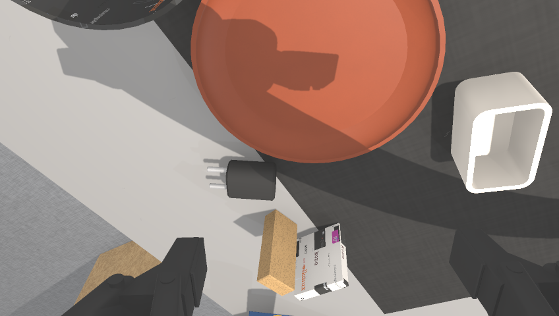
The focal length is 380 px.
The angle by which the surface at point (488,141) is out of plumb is 90 deg.
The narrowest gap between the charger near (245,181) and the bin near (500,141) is 13.6 cm.
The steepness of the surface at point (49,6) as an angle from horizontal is 90 deg.
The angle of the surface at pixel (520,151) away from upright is 0 deg.
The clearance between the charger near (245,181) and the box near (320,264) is 7.2 cm.
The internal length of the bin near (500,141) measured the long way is 6.3 cm.
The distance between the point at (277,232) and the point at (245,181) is 6.5 cm.
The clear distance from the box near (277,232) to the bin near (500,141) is 15.1 cm.
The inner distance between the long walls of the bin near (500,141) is 3.6 cm.
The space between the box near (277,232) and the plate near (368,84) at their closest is 7.3 cm.
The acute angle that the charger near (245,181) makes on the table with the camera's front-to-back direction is 87 deg.
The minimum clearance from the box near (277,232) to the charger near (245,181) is 3.0 cm.
